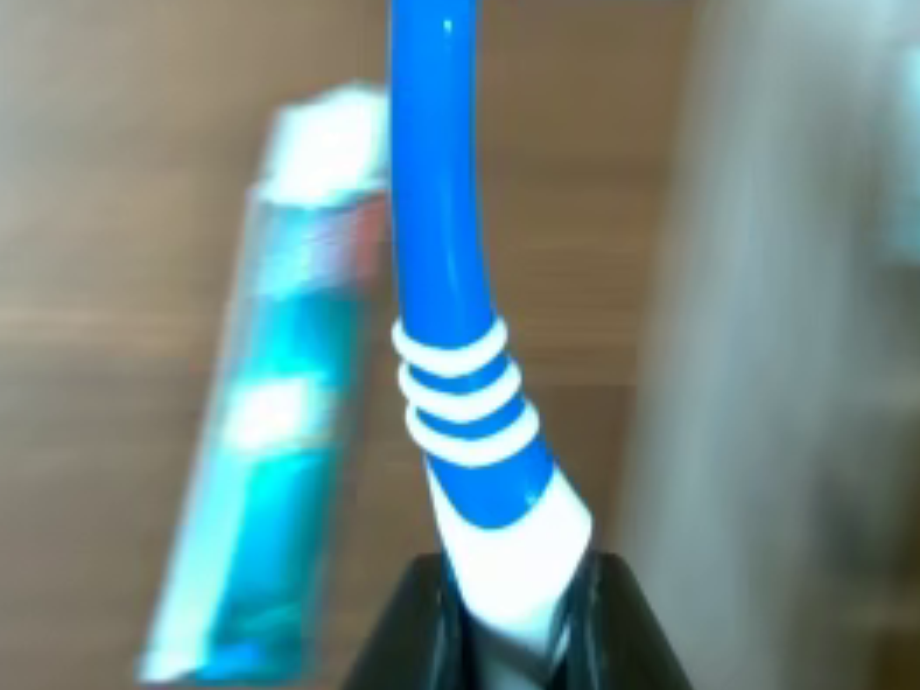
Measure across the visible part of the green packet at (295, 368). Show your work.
True size ≈ 14.9 cm
Endpoints: (221, 682), (362, 89)
Size in the image = √((362 − 221)² + (682 − 89)²) = 610 px
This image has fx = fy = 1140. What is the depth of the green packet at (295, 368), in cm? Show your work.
Depth = focal length × true size ÷ size in the image = 1140 × 14.9 ÷ 610 = 27.8 cm
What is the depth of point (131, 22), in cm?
27.3
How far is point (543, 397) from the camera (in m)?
0.298
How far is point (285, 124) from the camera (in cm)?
28.2
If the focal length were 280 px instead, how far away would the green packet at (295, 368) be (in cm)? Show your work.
Depth = focal length × true size ÷ size in the image = 280 × 14.9 ÷ 610 = 6.8 cm
